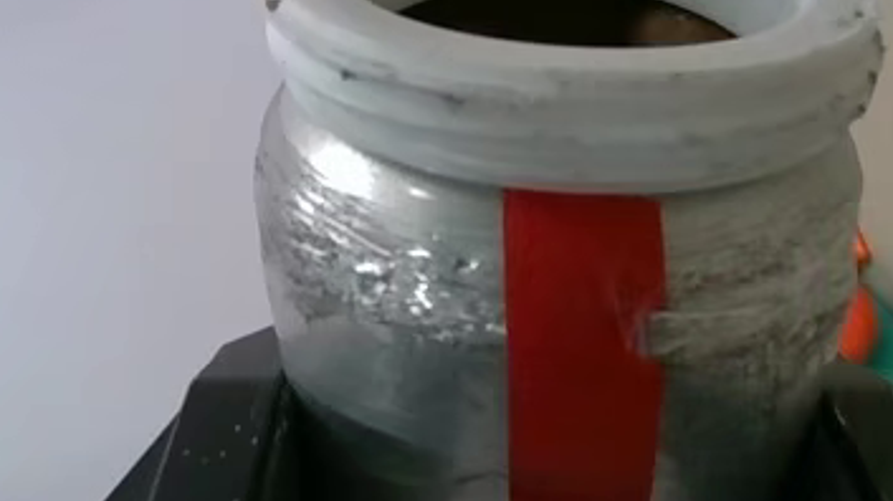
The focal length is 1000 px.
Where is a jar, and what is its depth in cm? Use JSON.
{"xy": [416, 155], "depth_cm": 5.9}
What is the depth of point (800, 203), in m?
0.062
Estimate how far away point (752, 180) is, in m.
0.060
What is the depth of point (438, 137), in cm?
5.7
